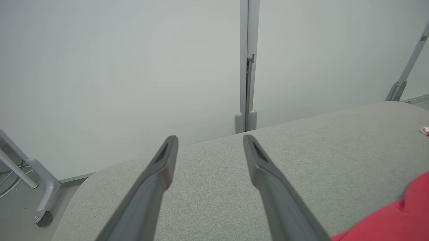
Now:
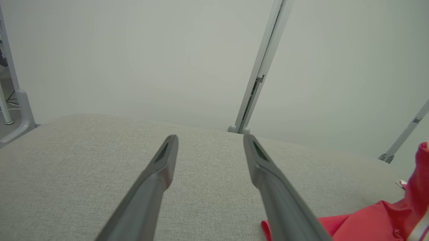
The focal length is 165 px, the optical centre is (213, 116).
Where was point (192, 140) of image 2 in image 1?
[211, 165]
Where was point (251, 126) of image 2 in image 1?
[257, 107]
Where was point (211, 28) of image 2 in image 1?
[182, 29]
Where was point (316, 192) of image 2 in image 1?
[346, 180]
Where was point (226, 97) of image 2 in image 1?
[223, 90]
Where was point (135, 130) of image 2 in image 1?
hidden
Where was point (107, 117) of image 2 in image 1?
[123, 169]
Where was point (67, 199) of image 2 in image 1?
out of view
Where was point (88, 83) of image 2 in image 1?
[87, 129]
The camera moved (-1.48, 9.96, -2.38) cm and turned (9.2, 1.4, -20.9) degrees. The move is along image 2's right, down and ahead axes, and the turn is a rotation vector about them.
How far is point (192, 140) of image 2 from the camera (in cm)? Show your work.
In image 1: (211, 165)
Lens distortion: small
Corrected for the turn = (211, 165) rotated by (-9.2, -1.4, 20.9) degrees = (183, 190)
Parallax in y = 190 - 140 = 50 px
Pixels from centre = 190 - 116 = 74 px
Depth = (focal length * move down - pixels from centre * move ahead) / parallax = (165 * 9.96 - 74 * (-2.38)) / 50 = (1643.4 - (-176.12)) / 50 = 1819.52 / 50 = 36.4 cm
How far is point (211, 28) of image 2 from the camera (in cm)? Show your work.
In image 1: (182, 29)
Lens distortion: small
Corrected for the turn = (182, 29) rotated by (-9.2, -1.4, 20.9) degrees = (207, 54)
Parallax in y = 54 - 28 = 26 px
Pixels from centre = 54 - 116 = -62 px
Depth = (focal length * move down - pixels from centre * move ahead) / parallax = (165 * 9.96 - (-62) * (-2.38)) / 26 = (1643.4 - 147.56) / 26 = 1495.84 / 26 = 57.5 cm
